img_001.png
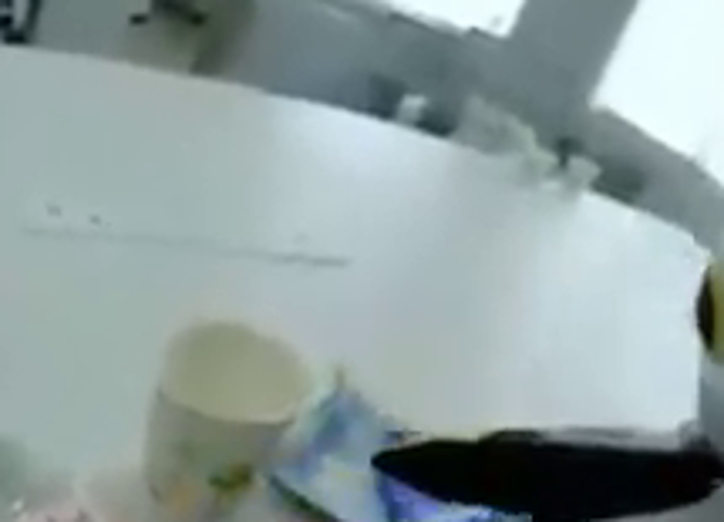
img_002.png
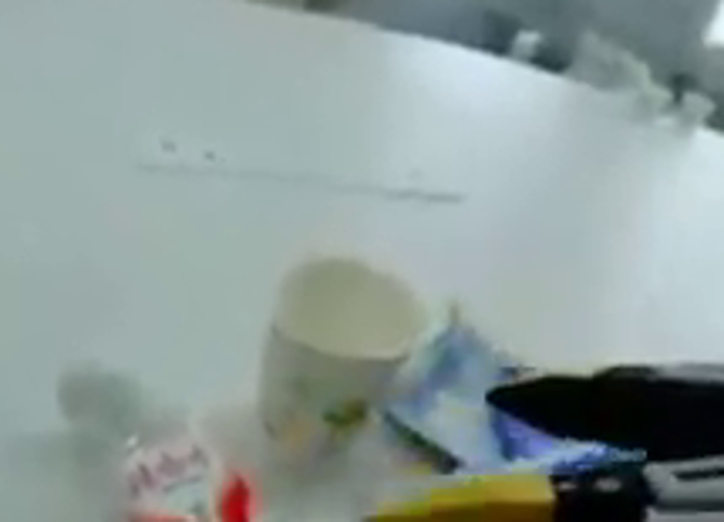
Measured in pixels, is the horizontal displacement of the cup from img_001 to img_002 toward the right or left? right
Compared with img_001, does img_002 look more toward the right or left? left
